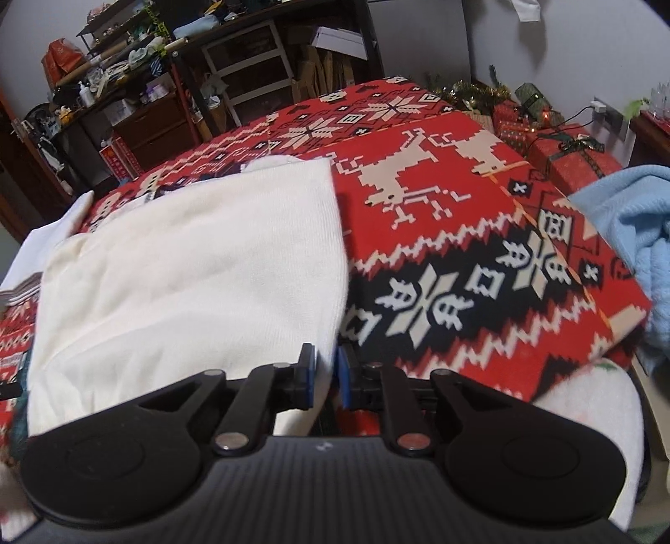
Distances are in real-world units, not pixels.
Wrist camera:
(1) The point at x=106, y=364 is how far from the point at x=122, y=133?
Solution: 75.2in
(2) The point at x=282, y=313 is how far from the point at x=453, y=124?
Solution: 12.5in
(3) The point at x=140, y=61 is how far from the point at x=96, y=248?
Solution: 64.5in
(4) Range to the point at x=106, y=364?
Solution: 8.7in
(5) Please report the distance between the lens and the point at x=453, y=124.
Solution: 13.1in
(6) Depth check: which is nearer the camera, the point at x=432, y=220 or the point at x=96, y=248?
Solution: The point at x=432, y=220
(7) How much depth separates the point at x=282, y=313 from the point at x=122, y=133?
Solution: 51.5in
